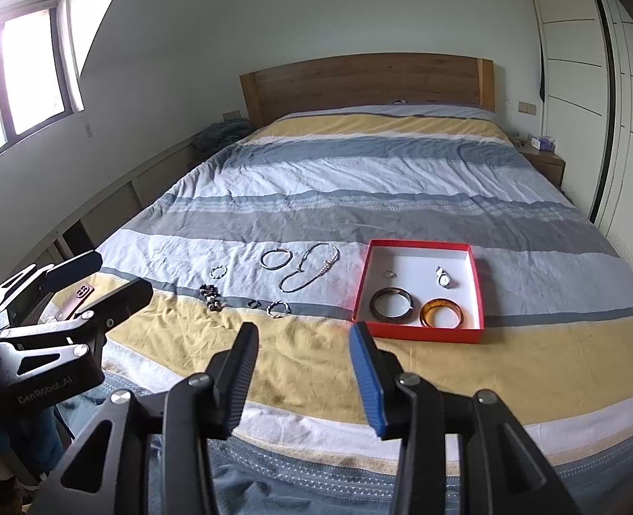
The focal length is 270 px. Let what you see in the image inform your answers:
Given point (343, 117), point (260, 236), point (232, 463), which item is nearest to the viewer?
point (232, 463)

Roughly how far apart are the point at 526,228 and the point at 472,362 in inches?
17.03

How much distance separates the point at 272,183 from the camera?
37.02 inches

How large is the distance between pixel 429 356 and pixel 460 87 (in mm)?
1871

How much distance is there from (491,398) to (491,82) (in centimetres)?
209.5

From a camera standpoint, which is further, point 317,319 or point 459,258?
point 459,258

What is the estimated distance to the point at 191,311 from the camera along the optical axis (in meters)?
0.496

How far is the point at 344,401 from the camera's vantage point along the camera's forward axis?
32.4 cm

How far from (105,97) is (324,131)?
1.402 meters

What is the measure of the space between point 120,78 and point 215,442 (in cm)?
195.8

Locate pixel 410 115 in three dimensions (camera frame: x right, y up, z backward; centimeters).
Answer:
(56.4, 83.1, -137.0)

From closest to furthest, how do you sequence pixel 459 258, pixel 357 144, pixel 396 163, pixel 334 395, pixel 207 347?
pixel 334 395, pixel 207 347, pixel 459 258, pixel 396 163, pixel 357 144

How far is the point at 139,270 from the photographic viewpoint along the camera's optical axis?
0.615m

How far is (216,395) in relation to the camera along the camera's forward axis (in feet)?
0.243

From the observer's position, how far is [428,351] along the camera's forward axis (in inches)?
14.30

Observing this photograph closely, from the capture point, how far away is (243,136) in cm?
193.0

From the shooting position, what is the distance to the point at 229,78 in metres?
1.768

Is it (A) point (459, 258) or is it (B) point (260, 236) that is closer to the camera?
(A) point (459, 258)

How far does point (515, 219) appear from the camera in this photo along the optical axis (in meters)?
0.570

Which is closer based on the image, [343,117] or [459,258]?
[459,258]

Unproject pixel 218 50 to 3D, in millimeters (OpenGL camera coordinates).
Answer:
(-777, 1694, -1615)

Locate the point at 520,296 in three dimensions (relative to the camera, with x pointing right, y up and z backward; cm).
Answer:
(37.8, -7.1, -39.1)

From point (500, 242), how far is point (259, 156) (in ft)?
3.853
